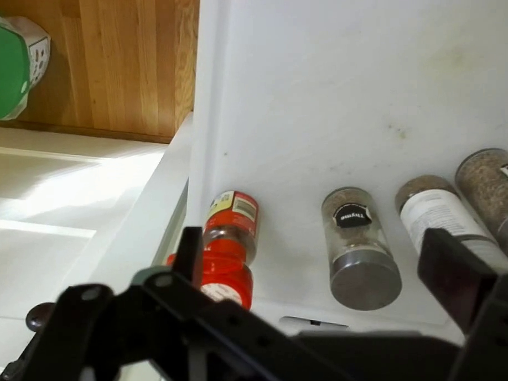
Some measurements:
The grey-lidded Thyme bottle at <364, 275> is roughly 0.038 m across.
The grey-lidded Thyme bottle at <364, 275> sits 0.254 m from the camera.
